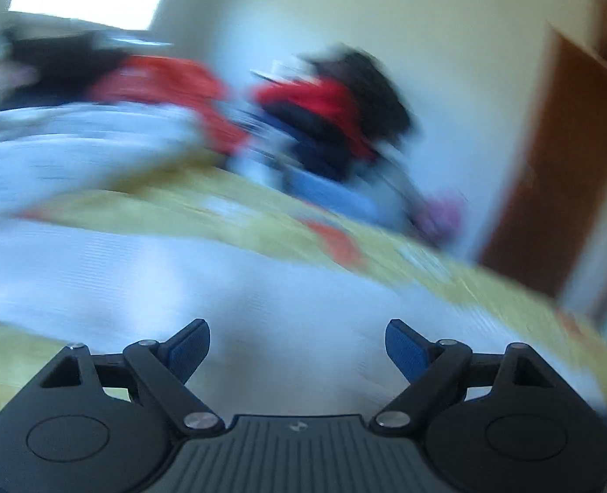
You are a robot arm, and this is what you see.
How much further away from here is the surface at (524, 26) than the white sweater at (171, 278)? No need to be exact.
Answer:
1.3 m
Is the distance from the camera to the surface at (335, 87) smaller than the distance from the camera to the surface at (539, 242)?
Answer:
yes
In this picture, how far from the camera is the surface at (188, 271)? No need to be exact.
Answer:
0.3 m
